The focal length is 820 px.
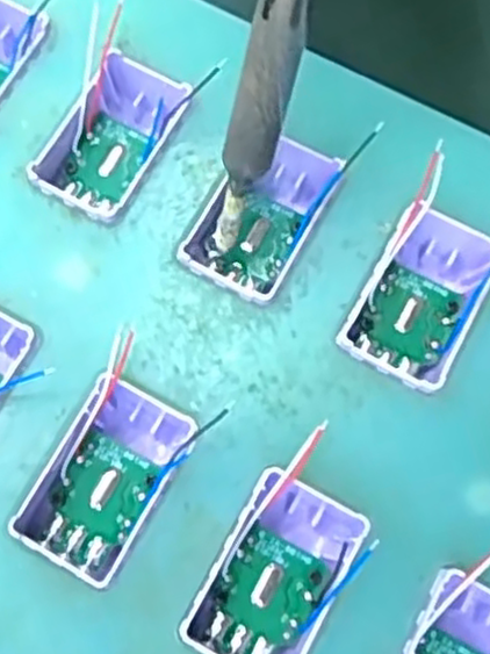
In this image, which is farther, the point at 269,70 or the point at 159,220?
the point at 159,220

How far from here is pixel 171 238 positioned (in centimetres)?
14.7

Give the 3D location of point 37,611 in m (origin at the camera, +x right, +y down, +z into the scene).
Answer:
(-0.033, 0.045, 0.126)

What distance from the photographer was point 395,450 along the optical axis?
0.139 metres

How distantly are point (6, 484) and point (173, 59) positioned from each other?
86 mm

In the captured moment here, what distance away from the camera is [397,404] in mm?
142

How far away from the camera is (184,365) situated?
0.140m

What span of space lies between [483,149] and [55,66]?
0.083 m

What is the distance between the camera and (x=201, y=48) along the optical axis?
15.9 cm

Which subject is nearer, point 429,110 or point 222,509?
point 222,509

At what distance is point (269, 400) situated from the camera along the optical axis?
13.9 cm

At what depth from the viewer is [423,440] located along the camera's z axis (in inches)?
5.52

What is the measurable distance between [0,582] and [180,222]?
0.069 meters

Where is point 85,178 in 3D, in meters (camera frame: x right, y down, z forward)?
(-0.031, -0.029, 0.158)

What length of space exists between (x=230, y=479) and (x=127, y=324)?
0.032 meters

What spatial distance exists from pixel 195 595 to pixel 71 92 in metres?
0.095

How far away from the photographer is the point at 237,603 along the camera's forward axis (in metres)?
0.137

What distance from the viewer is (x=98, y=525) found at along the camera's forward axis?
13.9 centimetres

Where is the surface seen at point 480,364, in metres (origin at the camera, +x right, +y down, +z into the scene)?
(0.040, 0.006, 0.146)

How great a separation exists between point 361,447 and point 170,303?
0.135ft

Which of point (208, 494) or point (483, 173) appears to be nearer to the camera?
point (208, 494)
